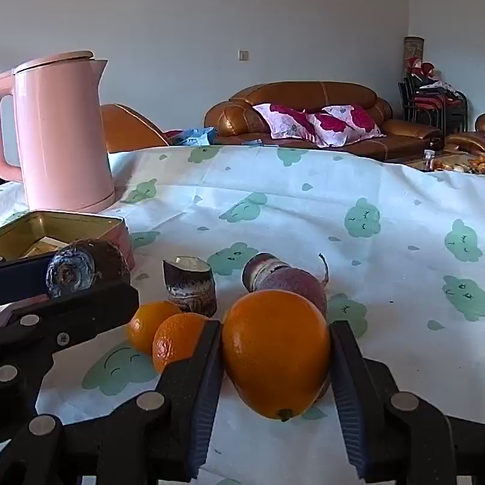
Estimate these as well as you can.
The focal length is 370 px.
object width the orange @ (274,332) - 1.2 inches
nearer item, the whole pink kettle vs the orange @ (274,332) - the orange
